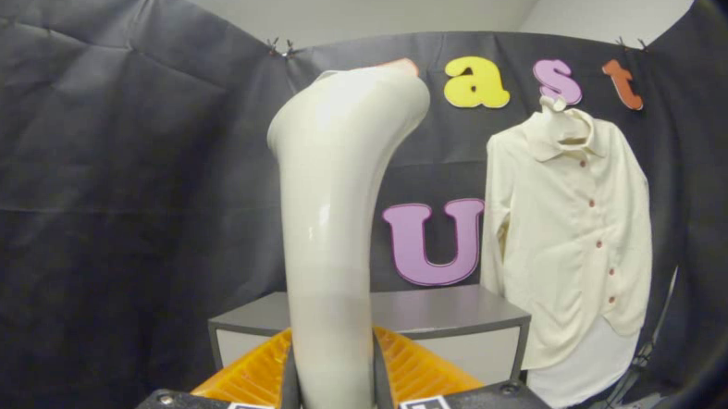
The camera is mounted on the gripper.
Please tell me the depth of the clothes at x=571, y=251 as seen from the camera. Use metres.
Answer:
I'd estimate 0.502 metres.
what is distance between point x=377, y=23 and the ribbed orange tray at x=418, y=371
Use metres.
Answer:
They're about 2.770 metres apart.
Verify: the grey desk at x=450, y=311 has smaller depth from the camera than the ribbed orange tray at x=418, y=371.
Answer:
No
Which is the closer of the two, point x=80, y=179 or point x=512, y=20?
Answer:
Point x=80, y=179.
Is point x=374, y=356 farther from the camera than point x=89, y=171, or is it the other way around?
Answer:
Point x=89, y=171 is farther.
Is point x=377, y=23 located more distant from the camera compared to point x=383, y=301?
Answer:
Yes
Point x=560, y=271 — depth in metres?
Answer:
About 0.495 metres.
